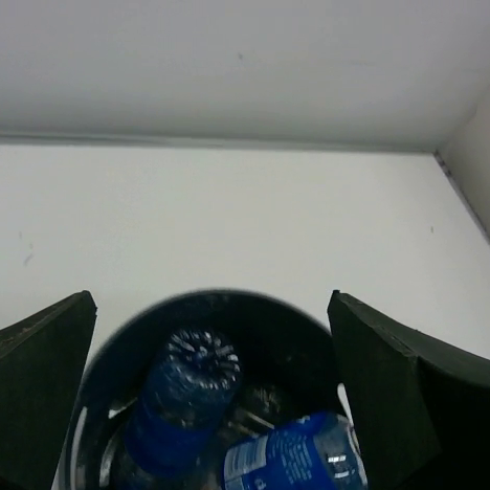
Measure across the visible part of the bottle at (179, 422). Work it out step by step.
True span ~ 6.0 cm
Edge pixels: (137, 400), (209, 439)
Apparent span = sqrt((209 - 137)**2 + (439 - 400)**2) = 82 px
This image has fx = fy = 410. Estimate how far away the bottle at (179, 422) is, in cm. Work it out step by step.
Distance = focal length * true span / apparent span = 410 * 6.0 / 82 = 30.0 cm
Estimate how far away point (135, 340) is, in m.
0.268
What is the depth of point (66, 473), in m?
0.222
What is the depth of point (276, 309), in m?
0.300
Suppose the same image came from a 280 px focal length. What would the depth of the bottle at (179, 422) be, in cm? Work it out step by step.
Distance = focal length * true span / apparent span = 280 * 6.0 / 82 = 20.5 cm
